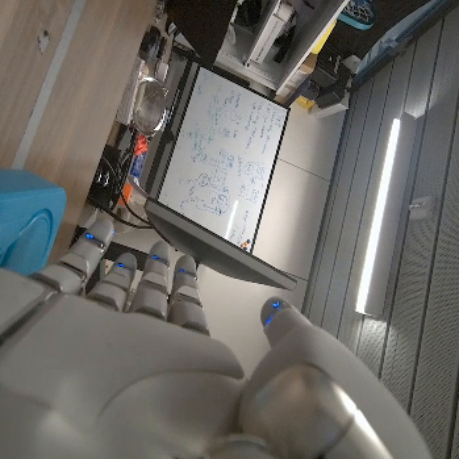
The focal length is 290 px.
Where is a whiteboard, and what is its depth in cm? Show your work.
Location: (217, 176)
Edges: (176, 143), (270, 173)
Size in the image = √((270 - 176)² + (173 - 143)²) = 99 px
Physical size ≈ 71.5 cm
Distance from the camera = focal length × physical size / size in the image = 290 × 71.5 / 99 = 209.4 cm
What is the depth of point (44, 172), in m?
0.309
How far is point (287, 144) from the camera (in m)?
2.387
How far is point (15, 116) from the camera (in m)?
0.226
